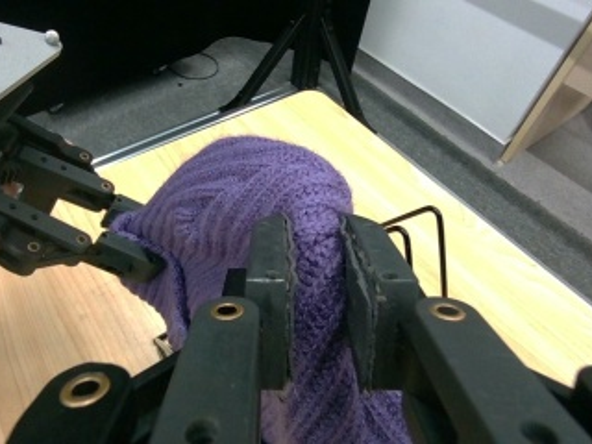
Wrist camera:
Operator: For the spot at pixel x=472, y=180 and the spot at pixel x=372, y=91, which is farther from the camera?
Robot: spot at pixel x=372, y=91
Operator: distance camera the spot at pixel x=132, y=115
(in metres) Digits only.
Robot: 1.41
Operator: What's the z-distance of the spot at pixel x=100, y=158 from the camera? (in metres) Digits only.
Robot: 1.26
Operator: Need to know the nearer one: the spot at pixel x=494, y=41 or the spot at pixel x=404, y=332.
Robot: spot at pixel x=404, y=332
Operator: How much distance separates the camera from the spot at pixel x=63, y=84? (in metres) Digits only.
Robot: 1.26
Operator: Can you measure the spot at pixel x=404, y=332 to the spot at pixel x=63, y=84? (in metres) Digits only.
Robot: 1.49
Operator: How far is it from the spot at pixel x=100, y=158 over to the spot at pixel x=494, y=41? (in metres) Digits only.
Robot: 1.27
